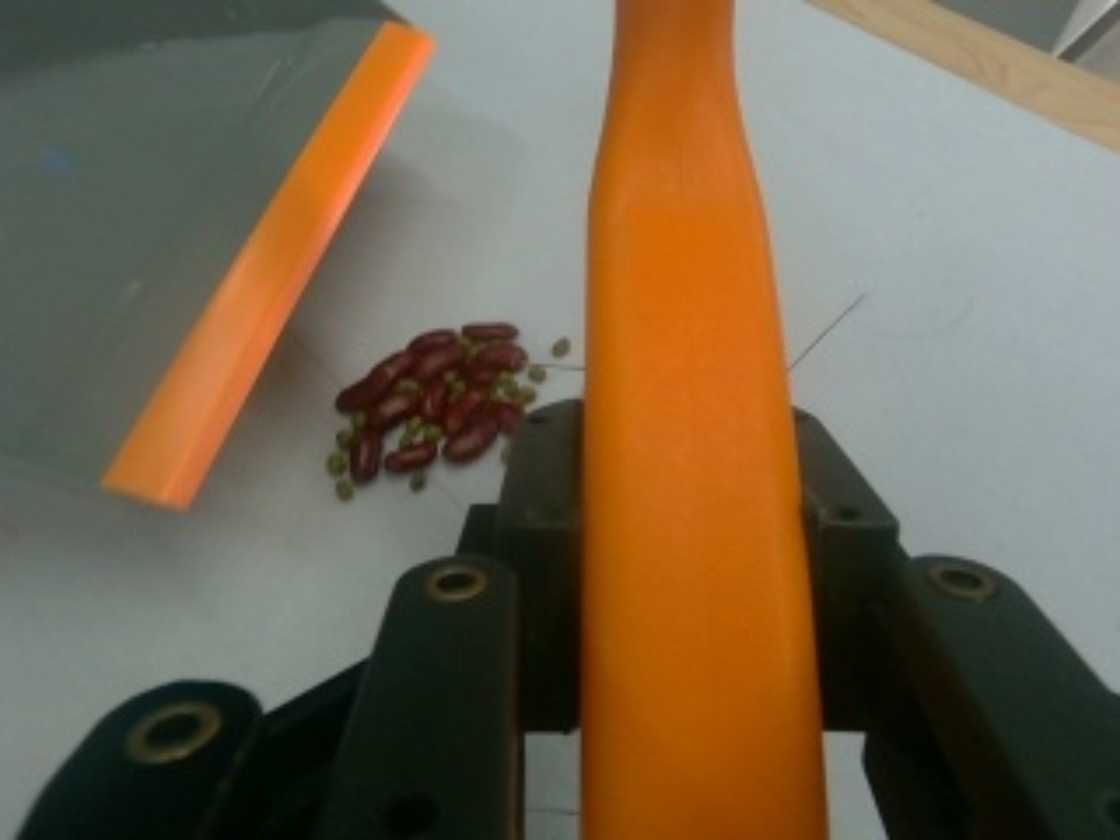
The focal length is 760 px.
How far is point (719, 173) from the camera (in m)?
0.10
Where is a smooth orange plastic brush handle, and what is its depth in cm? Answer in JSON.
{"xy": [701, 705], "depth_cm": 6.9}
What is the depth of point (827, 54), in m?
0.34
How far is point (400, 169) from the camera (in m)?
0.28
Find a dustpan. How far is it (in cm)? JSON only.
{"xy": [117, 148], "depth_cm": 21.9}
